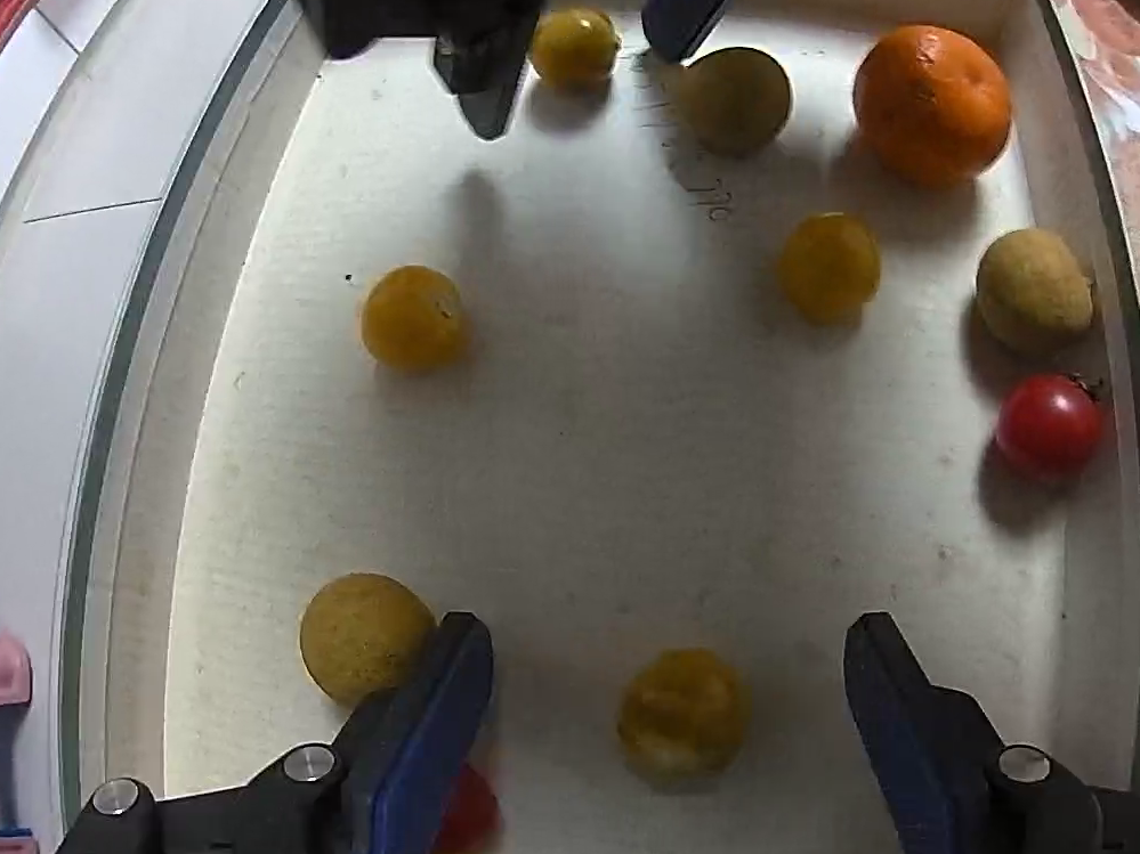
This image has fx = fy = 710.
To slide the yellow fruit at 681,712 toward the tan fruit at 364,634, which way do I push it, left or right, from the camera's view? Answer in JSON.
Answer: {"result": "left"}
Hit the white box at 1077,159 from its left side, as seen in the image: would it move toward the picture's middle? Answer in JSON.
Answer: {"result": "no"}
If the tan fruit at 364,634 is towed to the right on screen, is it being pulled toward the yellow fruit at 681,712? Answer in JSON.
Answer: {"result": "yes"}
